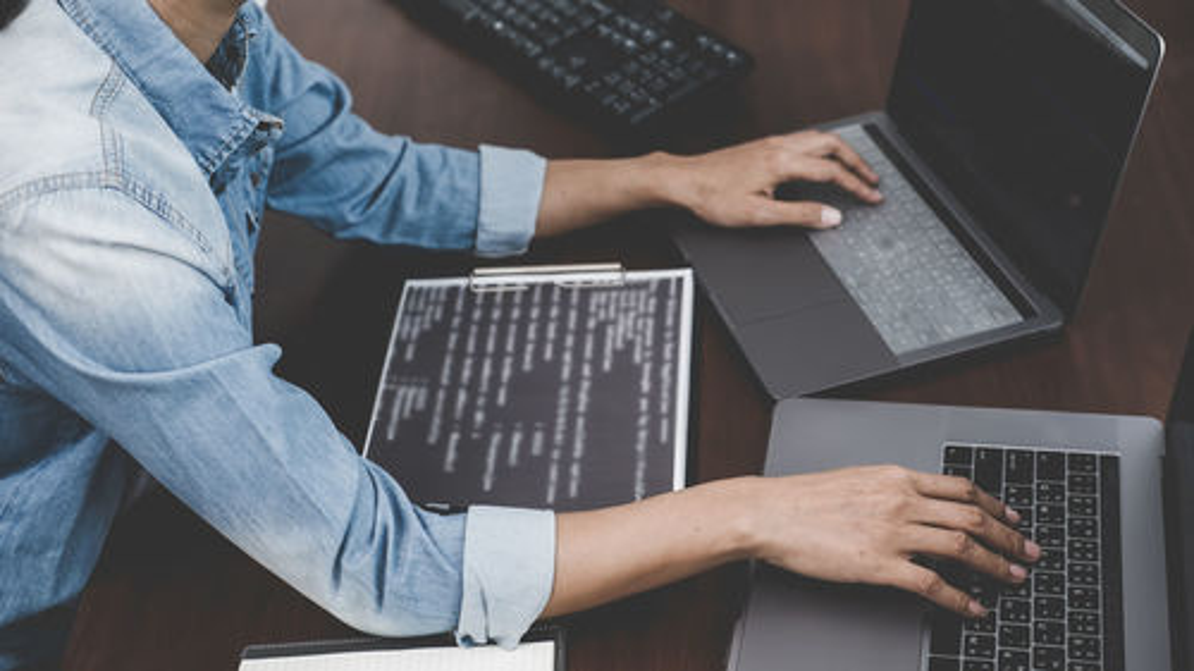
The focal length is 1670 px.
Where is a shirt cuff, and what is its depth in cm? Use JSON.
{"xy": [505, 574], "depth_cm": 114.9}
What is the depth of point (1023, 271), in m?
1.315
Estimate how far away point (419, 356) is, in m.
1.341
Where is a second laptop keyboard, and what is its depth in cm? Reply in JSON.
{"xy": [906, 263], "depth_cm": 133.9}
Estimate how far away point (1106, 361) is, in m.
1.286
